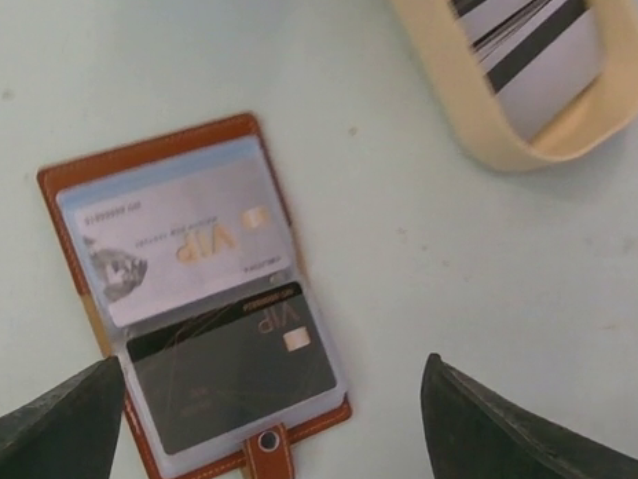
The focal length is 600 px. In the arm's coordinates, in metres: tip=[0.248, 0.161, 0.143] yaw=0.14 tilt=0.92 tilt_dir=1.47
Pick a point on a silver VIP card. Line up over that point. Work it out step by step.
Silver VIP card: pixel (175, 223)
Spot straight below the gripper: (189, 341)
Offset right in the image: about -0.007 m
Offset up in the image: about 0.052 m
Image right, in the arm's axes = (cos(yaw), sin(yaw)) = (cos(0.14), sin(0.14)) = (0.990, 0.140)
Image up, in the arm's axes = (-sin(yaw), cos(yaw)) = (-0.140, 0.990)
Move = offset right * image right + offset up * image up = -0.007 * (0.990, 0.140) + 0.052 * (-0.140, 0.990) = (-0.014, 0.050) m
Goal = tip + move = (0.248, 0.161) + (-0.014, 0.050) = (0.234, 0.211) m
Distance to move = sqrt((-0.014)^2 + 0.050^2) = 0.052 m
Already lined up (within 0.02 m)? 0.052 >= 0.02, so no
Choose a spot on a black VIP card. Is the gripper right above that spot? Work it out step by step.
Black VIP card: pixel (228, 365)
Spot straight below the gripper: (189, 341)
Offset right in the image: about 0.018 m
Offset up in the image: about -0.011 m
Image right, in the arm's axes = (cos(yaw), sin(yaw)) = (cos(0.14), sin(0.14)) = (0.990, 0.140)
Image up, in the arm's axes = (-sin(yaw), cos(yaw)) = (-0.140, 0.990)
Move = offset right * image right + offset up * image up = 0.018 * (0.990, 0.140) + (-0.011) * (-0.140, 0.990) = (0.019, -0.008) m
Goal = tip + move = (0.248, 0.161) + (0.019, -0.008) = (0.267, 0.153) m
Distance to move = sqrt(0.019^2 + (-0.008)^2) = 0.021 m
Lined up (within 0.02 m)? 0.021 >= 0.02, so no
